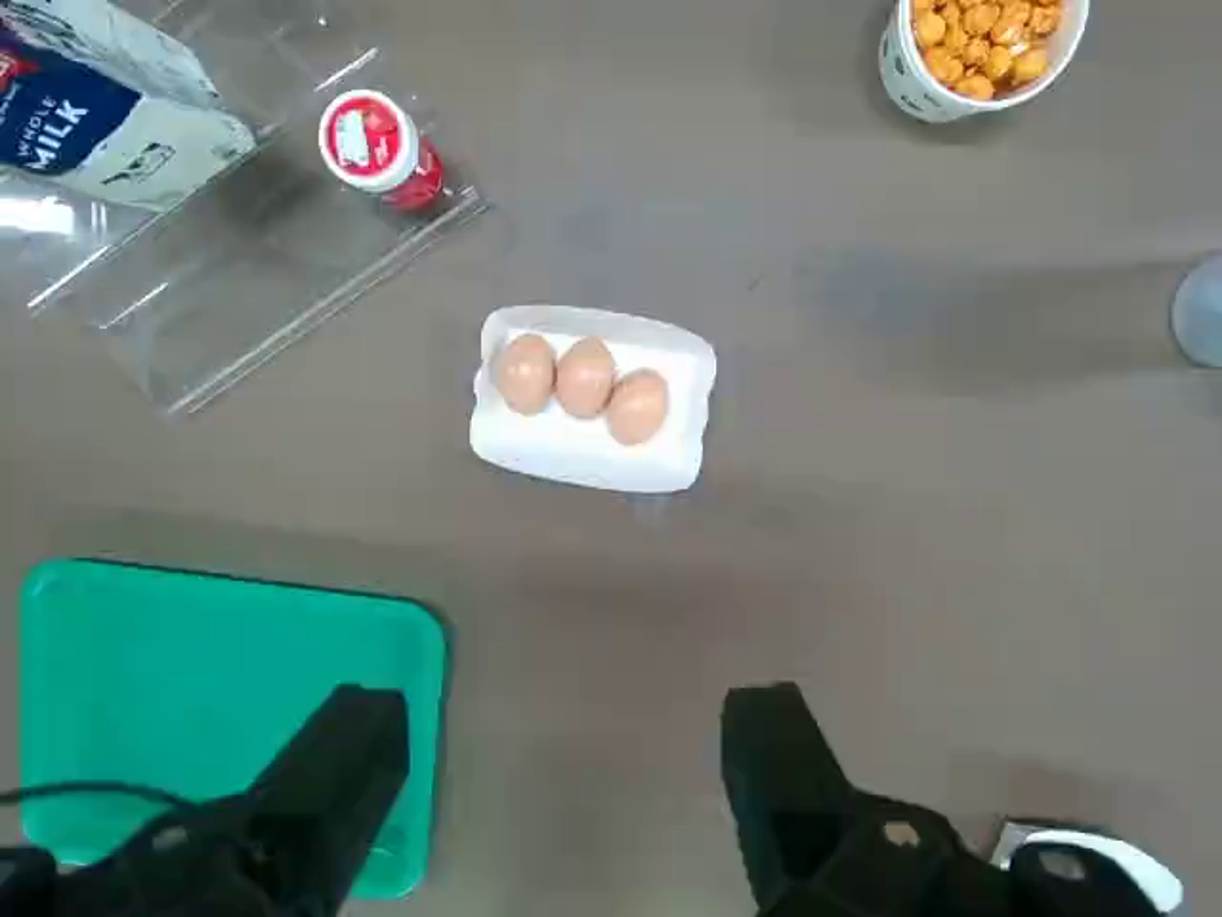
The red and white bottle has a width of 0.050 m.
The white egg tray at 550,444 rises 0.024 m from the tabletop.
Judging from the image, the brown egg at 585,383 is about 0.058 m long.
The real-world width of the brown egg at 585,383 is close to 0.040 m.
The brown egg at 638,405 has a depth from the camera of 0.541 m.
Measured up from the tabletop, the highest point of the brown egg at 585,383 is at 0.032 m.
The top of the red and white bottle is 0.122 m above the tabletop.
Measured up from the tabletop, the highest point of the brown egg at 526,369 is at 0.032 m.
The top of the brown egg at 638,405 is 0.032 m above the tabletop.
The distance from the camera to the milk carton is 0.332 m.
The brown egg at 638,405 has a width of 0.042 m.
